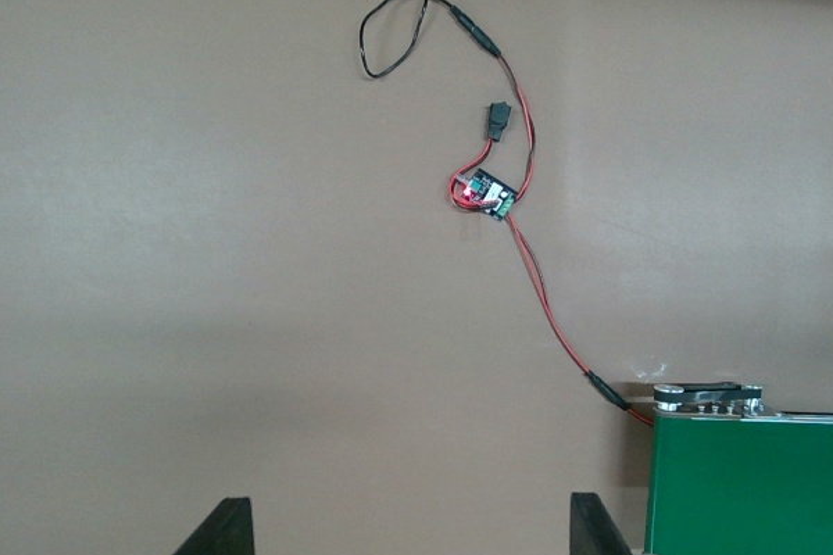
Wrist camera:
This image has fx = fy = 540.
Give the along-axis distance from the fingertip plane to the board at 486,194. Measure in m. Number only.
0.403

